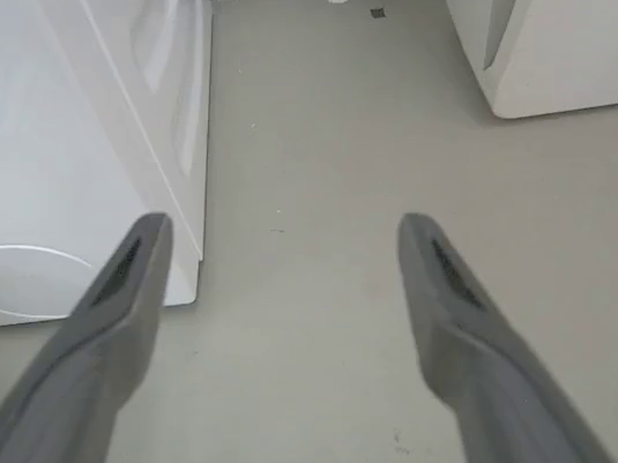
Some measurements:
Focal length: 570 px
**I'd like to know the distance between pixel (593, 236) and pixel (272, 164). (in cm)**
Approximately 31.0 centimeters.

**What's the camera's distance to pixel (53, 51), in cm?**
26.3 centimeters.

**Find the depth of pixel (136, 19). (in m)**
Its depth is about 0.397 meters.

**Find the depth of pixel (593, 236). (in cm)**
51.1 centimeters or so.

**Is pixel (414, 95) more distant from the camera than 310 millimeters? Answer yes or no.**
Yes

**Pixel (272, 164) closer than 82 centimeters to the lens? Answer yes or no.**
Yes

